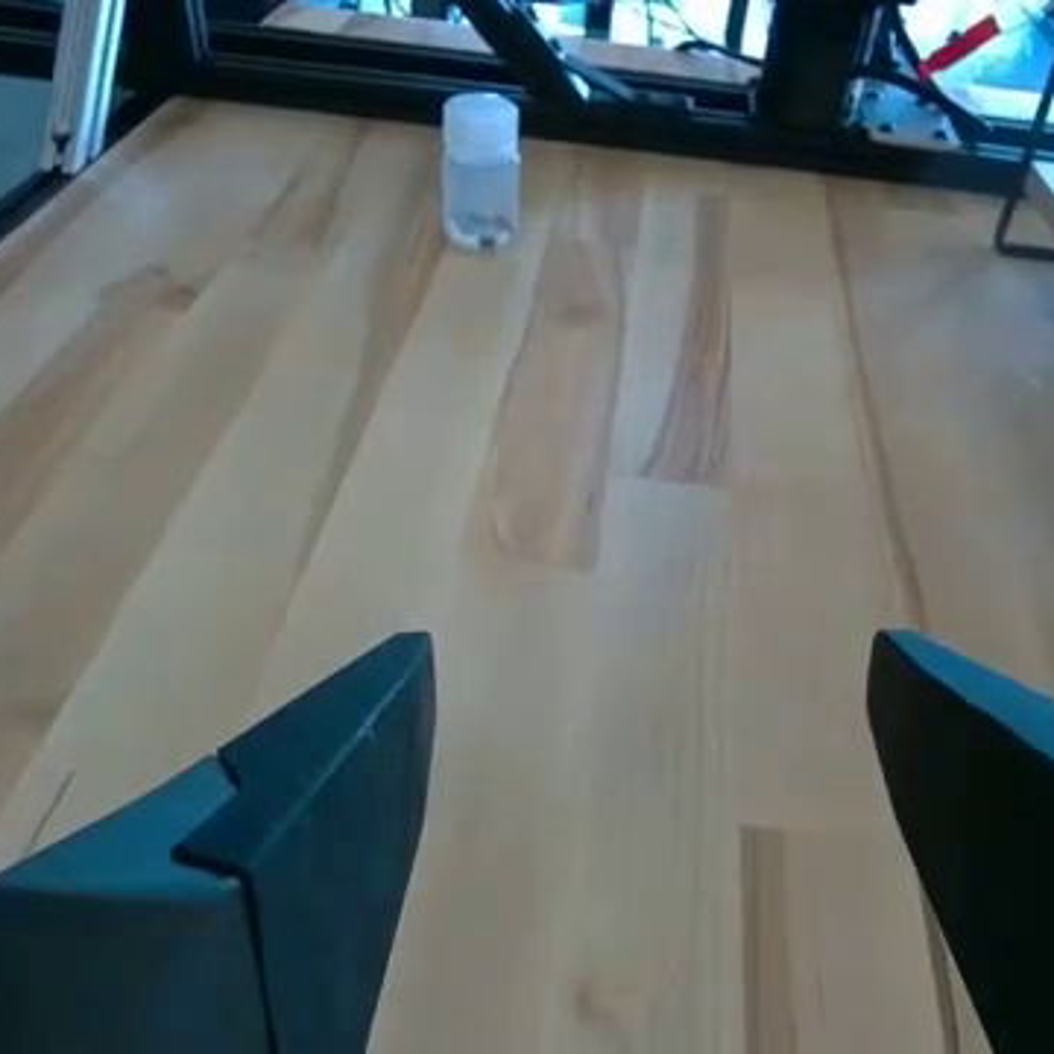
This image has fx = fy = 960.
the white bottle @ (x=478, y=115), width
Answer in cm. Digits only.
3.3

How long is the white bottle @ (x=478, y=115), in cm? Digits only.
6.5

